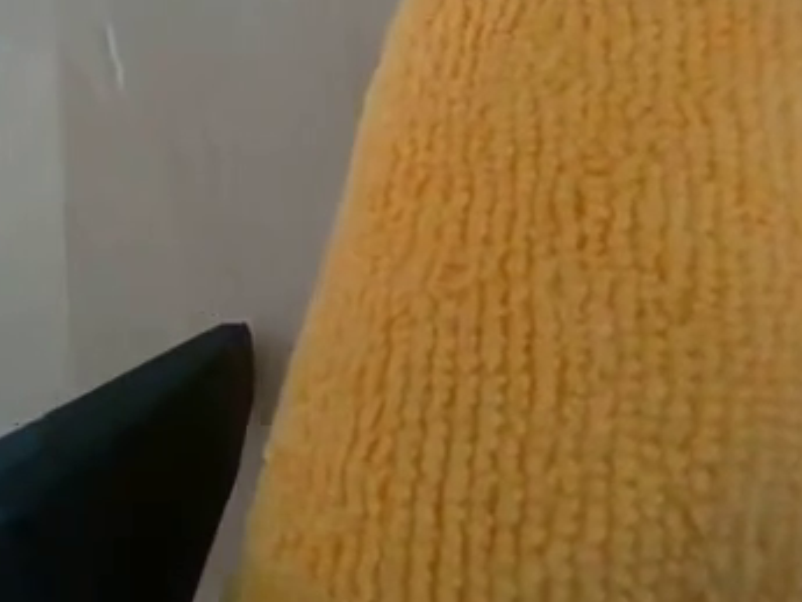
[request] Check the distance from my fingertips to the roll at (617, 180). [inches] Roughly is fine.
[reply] 2
